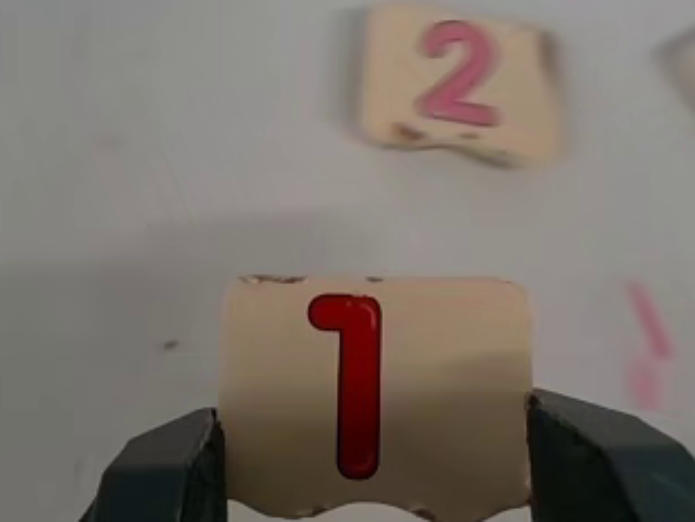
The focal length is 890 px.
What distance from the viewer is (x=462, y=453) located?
9.6cm

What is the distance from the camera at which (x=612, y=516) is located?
7.4cm

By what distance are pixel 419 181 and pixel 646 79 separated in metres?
0.052

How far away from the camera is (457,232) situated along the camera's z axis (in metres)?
0.153

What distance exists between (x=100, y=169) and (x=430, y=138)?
57 mm

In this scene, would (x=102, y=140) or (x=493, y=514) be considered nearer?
(x=493, y=514)

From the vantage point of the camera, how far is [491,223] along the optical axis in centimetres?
15.5

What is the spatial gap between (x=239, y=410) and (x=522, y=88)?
94 mm

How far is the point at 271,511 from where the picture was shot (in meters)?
0.095

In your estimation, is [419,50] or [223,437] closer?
[223,437]

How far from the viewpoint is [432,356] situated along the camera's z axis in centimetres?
9.7

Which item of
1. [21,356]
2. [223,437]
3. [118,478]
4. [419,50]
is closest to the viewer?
[118,478]

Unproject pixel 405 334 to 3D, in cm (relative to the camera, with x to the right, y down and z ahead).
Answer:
(0.6, 0.8, 9.8)

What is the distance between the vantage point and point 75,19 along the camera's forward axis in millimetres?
154

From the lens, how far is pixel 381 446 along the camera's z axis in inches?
3.77

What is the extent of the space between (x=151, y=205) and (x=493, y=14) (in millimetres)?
76

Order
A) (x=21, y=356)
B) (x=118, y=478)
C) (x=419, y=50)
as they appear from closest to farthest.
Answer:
(x=118, y=478) → (x=21, y=356) → (x=419, y=50)

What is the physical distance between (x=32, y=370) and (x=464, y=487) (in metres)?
0.069

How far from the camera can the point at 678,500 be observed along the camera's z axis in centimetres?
7.1

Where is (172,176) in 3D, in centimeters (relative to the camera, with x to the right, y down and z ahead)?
(-2.9, -1.4, 14.6)

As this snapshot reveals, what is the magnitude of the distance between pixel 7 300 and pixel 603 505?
94mm

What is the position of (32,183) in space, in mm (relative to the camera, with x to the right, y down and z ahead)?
(-51, -12, 141)
